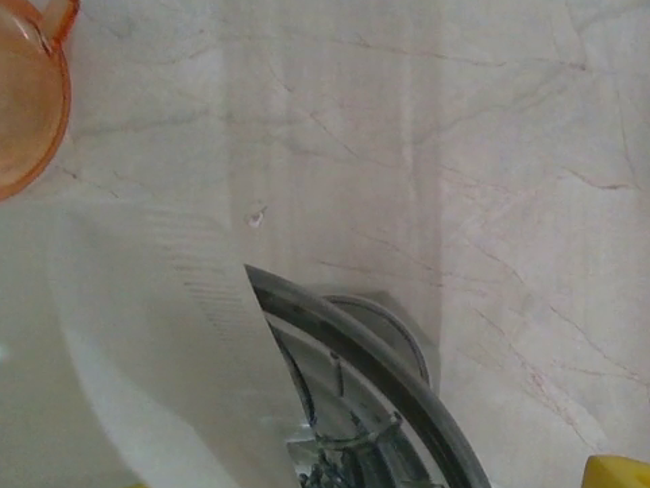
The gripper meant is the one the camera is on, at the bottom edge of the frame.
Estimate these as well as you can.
Laterally, the orange cup at (15, 84) lies away from the gripper tips by 18 cm to the left.
In the wrist camera frame, the gripper points at the orange cup at (15, 84) by going up.
To be level with the orange cup at (15, 84), the gripper must still advance 18 cm.
